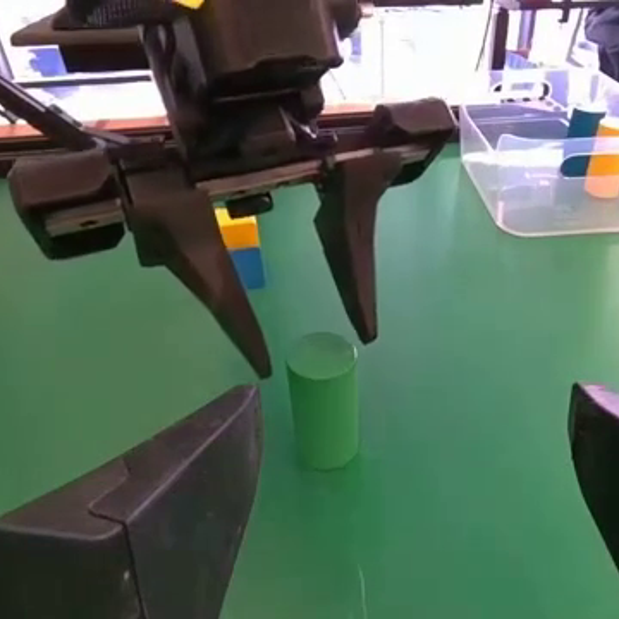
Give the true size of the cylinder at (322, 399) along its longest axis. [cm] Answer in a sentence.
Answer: I'd say 6.5 centimetres.
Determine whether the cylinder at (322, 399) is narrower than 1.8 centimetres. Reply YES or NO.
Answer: NO
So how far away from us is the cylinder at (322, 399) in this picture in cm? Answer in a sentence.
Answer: It's about 23.4 centimetres away.
